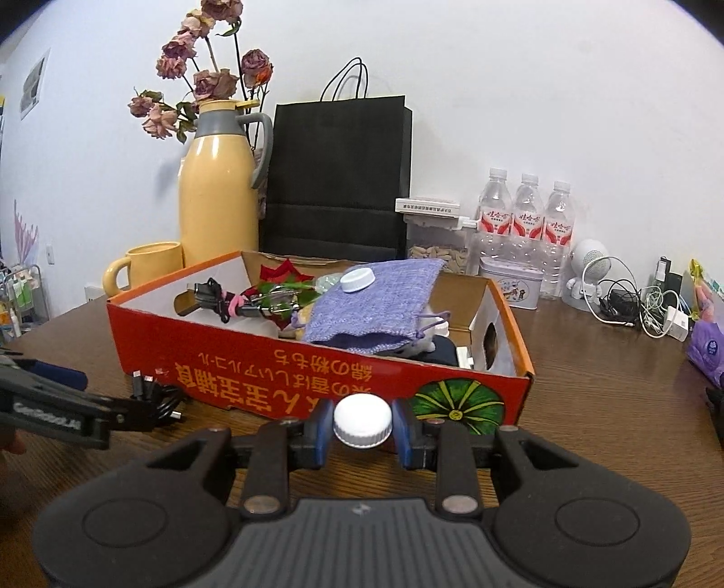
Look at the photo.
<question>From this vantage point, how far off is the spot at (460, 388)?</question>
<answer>around 173 millimeters</answer>
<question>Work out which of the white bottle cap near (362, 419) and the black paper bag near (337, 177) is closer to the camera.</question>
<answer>the white bottle cap</answer>
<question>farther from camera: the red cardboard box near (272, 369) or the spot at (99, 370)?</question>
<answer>the spot at (99, 370)</answer>
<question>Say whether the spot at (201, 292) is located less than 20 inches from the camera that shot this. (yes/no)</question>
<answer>yes</answer>
